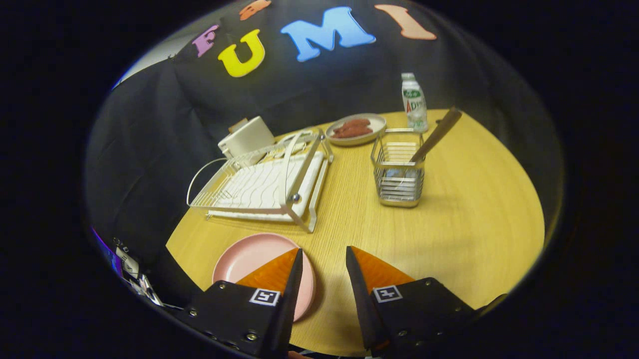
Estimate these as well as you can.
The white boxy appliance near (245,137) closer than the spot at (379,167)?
No
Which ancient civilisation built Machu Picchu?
The Inca
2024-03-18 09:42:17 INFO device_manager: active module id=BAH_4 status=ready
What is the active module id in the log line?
BAH_4
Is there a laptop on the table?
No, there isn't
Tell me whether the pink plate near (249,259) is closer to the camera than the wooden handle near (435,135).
No
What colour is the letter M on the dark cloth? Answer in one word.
Blue
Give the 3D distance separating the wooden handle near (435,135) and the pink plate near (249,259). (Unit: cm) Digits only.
34.3
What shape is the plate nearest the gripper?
Round
